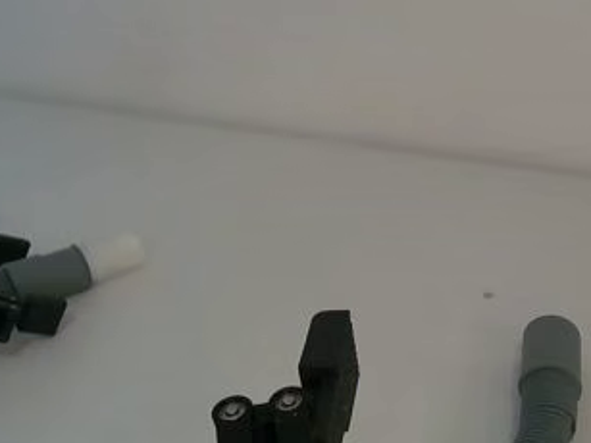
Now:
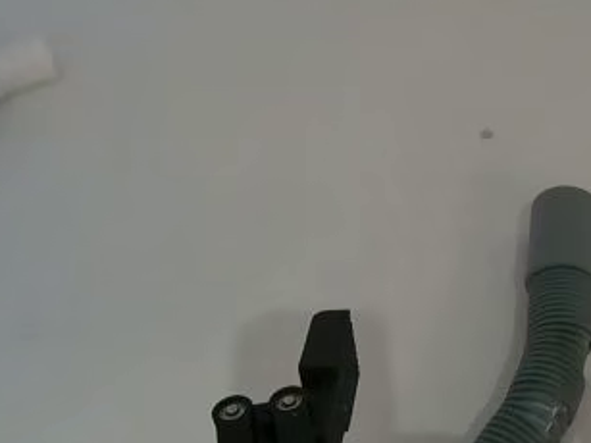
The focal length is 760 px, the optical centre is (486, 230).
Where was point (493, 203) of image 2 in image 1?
[492, 338]
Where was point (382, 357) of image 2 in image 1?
out of view
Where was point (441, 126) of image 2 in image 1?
[449, 289]
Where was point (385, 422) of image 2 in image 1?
out of view
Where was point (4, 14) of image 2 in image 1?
[107, 233]
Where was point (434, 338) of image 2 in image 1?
[447, 432]
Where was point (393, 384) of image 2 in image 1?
out of view
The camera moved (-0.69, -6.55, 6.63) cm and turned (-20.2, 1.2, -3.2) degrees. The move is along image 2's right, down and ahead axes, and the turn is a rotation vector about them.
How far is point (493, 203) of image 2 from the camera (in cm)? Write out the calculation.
Match in image 1: (492, 338)
Lens distortion: small
With the camera's turn undone = (492, 338) rotated by (20.2, -1.2, 3.2) degrees = (477, 67)
Parallax in y = 67 - 203 = -136 px
Pixels from centre = 67 - 230 = -163 px
Depth = (focal length · move down - pixels from centre · move ahead) / parallax = (760 · (-6.55) - (-163) · 6.63) / (-136) = (-4978 - (-1080.69)) / (-136) = -3897.31 / (-136) = 28.7 cm
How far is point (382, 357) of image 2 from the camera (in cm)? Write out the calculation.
Match in image 1: out of view, so can't triangulate
Estimated depth ≈ 24.4 cm
